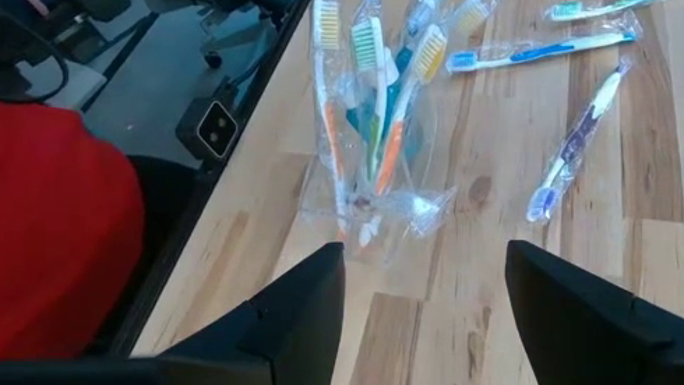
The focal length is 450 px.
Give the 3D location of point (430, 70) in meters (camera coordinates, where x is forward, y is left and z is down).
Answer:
(0.256, -0.052, -0.071)

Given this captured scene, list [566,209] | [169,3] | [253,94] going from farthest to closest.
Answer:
[169,3] → [253,94] → [566,209]

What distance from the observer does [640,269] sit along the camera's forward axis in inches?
11.77

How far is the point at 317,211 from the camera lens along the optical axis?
403 millimetres

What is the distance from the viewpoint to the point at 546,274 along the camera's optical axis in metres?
0.081

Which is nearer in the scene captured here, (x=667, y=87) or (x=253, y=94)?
(x=667, y=87)

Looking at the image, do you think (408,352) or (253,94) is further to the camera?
(253,94)

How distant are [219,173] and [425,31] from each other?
0.903 ft

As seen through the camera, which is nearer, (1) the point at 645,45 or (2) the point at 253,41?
(1) the point at 645,45

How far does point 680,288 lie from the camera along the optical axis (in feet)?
0.936

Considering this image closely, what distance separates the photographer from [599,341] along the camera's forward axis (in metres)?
0.065

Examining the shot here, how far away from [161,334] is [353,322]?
0.160 meters

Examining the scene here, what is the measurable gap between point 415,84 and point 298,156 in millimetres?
208

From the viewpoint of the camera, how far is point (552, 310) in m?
0.079

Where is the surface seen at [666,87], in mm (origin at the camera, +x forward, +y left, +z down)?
(368, -289, -94)

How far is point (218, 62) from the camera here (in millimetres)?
1925

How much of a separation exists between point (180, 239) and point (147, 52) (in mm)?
1953

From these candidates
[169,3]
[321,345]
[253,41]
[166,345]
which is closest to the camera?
[321,345]

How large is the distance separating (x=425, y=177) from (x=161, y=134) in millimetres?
1600

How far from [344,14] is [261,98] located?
15.0 cm

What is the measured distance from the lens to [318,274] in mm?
86

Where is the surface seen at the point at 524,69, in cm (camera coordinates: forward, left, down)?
(42.4, -17.9, -12.1)

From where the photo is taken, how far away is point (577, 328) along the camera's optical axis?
2.78 inches
